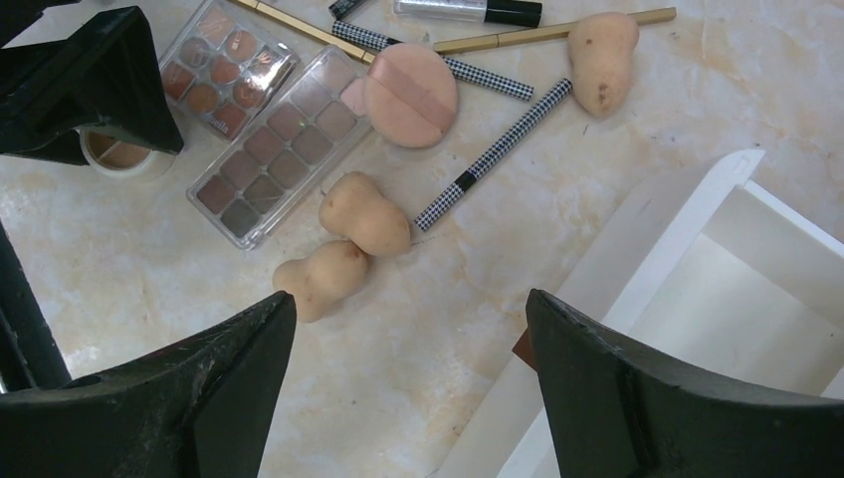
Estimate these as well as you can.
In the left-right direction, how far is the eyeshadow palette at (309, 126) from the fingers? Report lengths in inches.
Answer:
left: 2.6 inches
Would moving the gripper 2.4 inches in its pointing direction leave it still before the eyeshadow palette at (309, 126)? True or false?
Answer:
true
